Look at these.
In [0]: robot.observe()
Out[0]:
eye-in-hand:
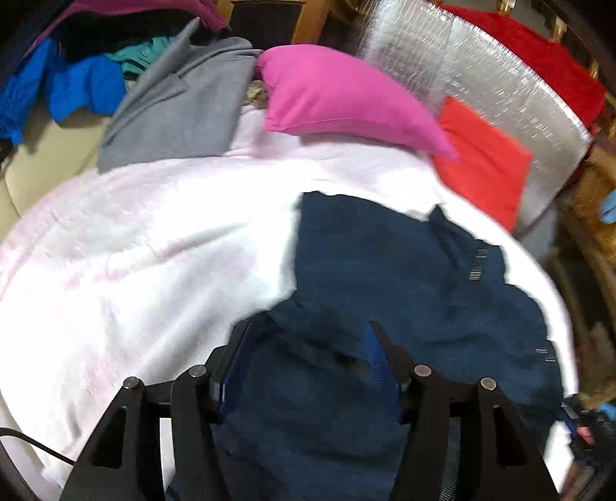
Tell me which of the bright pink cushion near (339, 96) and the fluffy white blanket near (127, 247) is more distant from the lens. bright pink cushion
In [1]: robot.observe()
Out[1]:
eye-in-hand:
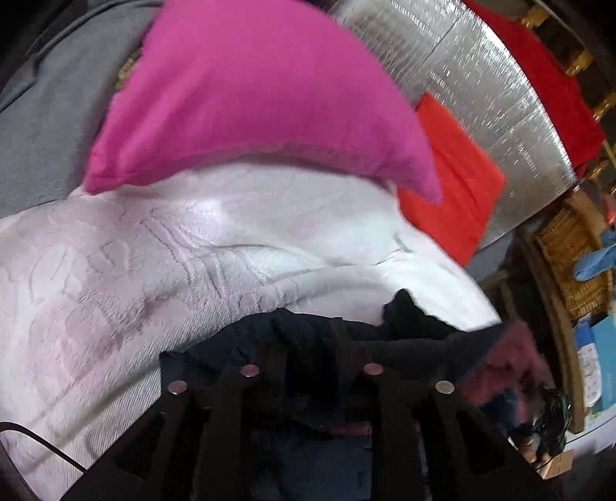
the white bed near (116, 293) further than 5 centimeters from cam yes
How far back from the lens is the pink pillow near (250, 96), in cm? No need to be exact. 10
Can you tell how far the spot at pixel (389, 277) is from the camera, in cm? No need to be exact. 32
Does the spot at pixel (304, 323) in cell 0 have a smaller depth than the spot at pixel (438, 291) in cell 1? yes
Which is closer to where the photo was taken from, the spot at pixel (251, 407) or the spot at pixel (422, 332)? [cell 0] spot at pixel (251, 407)
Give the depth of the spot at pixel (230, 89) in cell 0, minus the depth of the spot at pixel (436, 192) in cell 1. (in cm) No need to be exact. 7
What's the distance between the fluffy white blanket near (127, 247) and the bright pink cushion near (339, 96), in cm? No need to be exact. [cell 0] 34
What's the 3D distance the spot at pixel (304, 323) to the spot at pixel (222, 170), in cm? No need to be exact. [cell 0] 28
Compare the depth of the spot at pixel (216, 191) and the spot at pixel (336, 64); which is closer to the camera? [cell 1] spot at pixel (336, 64)
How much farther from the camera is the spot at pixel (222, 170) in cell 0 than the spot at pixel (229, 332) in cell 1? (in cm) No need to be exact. 18
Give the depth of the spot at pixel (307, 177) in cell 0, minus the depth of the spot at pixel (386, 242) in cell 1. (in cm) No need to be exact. 5
